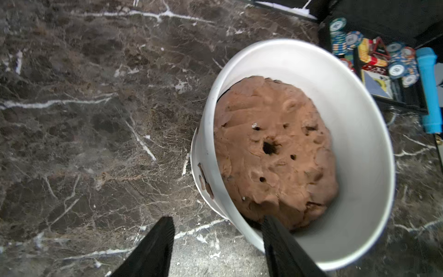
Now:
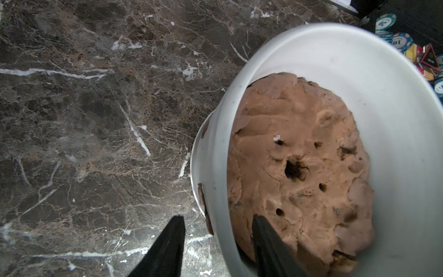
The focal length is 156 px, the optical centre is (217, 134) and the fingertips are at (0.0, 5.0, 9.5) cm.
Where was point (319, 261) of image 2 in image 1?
[296, 210]
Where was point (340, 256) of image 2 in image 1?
[311, 204]
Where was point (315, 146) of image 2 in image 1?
[283, 127]
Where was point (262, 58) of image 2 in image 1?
[229, 68]
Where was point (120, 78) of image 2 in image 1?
[124, 98]
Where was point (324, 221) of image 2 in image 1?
[296, 181]
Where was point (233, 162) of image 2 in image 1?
[223, 147]
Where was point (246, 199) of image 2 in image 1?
[236, 172]
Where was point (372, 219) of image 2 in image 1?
[336, 176]
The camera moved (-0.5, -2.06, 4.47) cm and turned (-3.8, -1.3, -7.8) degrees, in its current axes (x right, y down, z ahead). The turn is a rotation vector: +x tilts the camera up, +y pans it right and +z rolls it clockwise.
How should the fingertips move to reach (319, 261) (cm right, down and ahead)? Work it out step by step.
Match in image 1: (296, 210)
Lens distortion: small
Corrected for the turn = (296, 210) rotated by (3.8, 1.3, 7.8) degrees = (288, 208)
Parallax in y = 208 - 261 = -53 px
Pixels from centre = 208 - 134 = 74 px
Depth = (focal length * move down - pixels from centre * move ahead) / parallax = (156 * (-2.06) - 74 * 4.47) / (-53) = (-321.36 - 330.78) / (-53) = -652.14 / (-53) = 12.3 cm
Right of the camera ~ 8.1 cm
Down from the camera ~ 9.5 cm
From the fingertips = (right, down, depth) - fingertips = (8.1, 9.5, 12.3) - (0.0, 5.0, 9.5) = (8.1, 4.5, 2.8) cm
Is that point where the fingertips would close? no
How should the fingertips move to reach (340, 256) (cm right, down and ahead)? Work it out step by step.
Match in image 1: (311, 204)
Lens distortion: small
Corrected for the turn = (311, 204) rotated by (3.8, 1.3, 7.8) degrees = (303, 205)
Parallax in y = 205 - 256 = -51 px
Pixels from centre = 205 - 134 = 71 px
Depth = (focal length * move down - pixels from centre * move ahead) / parallax = (156 * (-2.06) - 71 * 4.47) / (-51) = (-321.36 - 317.37) / (-51) = -638.73 / (-51) = 12.5 cm
Right of the camera ~ 9.9 cm
Down from the camera ~ 9.2 cm
From the fingertips = (right, down, depth) - fingertips = (9.9, 9.2, 12.5) - (0.0, 5.0, 9.5) = (9.9, 4.2, 3.0) cm
Is that point where the fingertips would close? no
